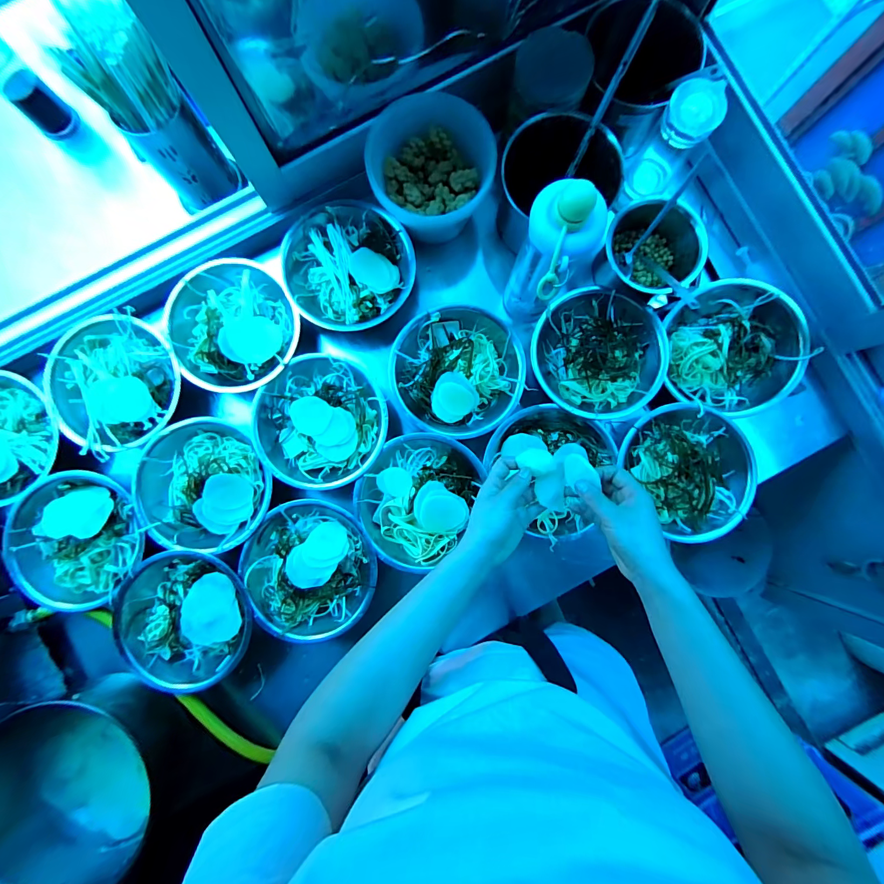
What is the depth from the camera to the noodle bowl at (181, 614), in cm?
55.5
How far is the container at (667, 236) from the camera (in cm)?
55.9
